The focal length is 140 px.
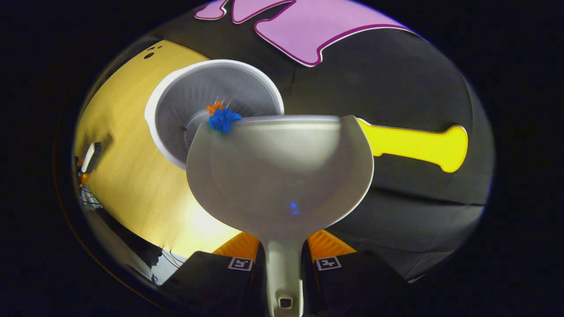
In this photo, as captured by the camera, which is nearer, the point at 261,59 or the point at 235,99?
the point at 261,59

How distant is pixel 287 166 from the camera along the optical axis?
0.176 m

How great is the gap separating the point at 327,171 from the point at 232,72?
0.277m

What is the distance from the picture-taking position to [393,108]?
0.176m

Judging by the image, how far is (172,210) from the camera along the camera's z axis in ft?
1.059

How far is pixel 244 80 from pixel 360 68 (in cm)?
23.0

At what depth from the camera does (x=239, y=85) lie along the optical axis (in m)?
0.266

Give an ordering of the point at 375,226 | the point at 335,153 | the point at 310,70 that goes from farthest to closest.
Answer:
the point at 375,226 → the point at 310,70 → the point at 335,153

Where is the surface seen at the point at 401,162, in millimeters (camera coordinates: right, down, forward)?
(320, 1, 280)

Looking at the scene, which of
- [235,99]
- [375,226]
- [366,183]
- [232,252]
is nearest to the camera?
[232,252]

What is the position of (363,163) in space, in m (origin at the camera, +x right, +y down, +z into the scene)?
(0.093, 0.001, 0.145)

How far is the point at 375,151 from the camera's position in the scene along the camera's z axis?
31.4 cm

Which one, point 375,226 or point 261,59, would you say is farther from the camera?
point 375,226

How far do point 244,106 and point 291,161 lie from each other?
0.236 m

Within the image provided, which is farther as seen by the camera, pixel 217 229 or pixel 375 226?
pixel 375 226

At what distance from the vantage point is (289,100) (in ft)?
1.148

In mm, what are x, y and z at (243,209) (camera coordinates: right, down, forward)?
(-46, 63, 152)

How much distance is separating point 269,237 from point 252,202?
6.0 cm

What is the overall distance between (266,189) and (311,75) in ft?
0.823

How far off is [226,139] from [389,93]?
27.1 centimetres

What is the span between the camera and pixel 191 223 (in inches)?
13.90

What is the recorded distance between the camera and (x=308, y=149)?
0.177 m

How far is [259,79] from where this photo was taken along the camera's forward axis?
0.790 ft
